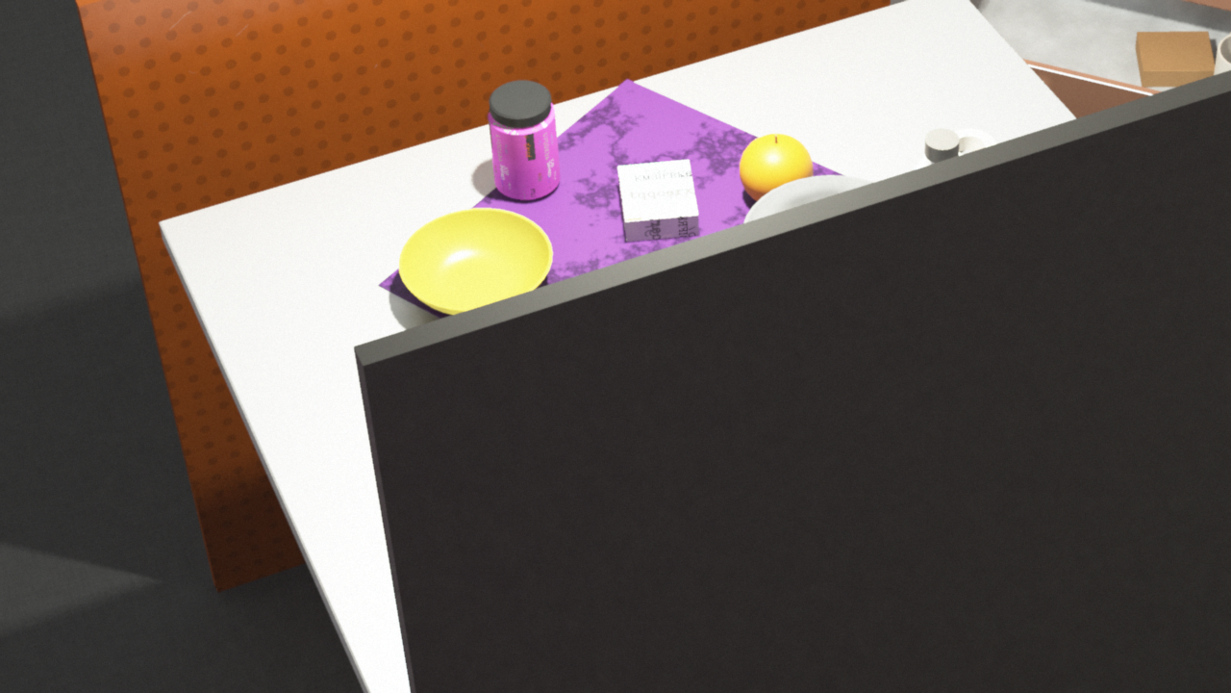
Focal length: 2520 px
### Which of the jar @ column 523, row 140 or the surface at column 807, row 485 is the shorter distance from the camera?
The surface at column 807, row 485 is closer to the camera.

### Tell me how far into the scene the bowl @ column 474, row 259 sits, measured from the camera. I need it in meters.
It's about 2.56 m away.

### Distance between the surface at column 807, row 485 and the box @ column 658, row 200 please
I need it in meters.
It comes to 0.78 m.

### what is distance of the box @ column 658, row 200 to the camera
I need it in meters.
The box @ column 658, row 200 sits about 2.58 m away.

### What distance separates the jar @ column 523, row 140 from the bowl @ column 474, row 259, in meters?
Somewhere around 0.13 m.

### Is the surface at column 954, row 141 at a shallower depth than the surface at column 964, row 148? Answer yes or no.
yes

